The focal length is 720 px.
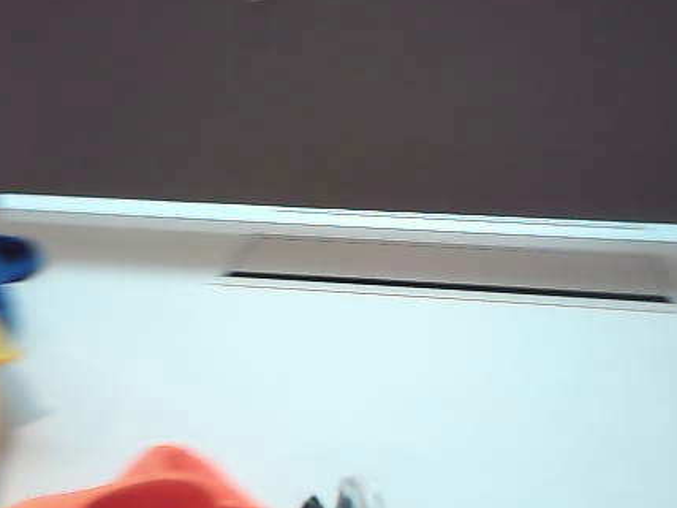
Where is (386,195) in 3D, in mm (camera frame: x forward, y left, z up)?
(698, -47, 57)

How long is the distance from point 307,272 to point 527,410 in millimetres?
254

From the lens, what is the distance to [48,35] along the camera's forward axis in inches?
27.87

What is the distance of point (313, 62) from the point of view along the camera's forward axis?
2.172 feet

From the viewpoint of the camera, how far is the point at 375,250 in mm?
668

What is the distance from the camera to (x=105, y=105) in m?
0.724

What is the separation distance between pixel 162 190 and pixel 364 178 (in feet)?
0.690

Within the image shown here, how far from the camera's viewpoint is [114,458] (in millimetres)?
410

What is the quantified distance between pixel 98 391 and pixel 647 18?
51.2cm

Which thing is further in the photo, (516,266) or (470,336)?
(516,266)

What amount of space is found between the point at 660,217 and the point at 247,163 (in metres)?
0.399

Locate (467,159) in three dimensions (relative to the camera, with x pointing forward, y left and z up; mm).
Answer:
(667, -121, 89)

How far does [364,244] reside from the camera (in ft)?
2.248

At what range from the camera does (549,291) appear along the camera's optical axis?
57.7 cm

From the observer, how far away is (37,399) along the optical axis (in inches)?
18.41

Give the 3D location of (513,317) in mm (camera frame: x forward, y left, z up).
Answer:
(540, -133, -48)

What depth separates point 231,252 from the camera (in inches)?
26.63

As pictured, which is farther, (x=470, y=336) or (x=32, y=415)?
(x=470, y=336)

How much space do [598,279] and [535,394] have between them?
0.623ft

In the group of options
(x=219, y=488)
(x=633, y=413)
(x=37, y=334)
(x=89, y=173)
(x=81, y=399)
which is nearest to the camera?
(x=219, y=488)

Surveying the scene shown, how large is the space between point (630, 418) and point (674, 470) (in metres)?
0.047

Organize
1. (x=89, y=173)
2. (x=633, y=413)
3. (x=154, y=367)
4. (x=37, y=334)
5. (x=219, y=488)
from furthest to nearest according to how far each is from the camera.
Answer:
(x=89, y=173) → (x=37, y=334) → (x=154, y=367) → (x=633, y=413) → (x=219, y=488)

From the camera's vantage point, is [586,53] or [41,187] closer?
[586,53]
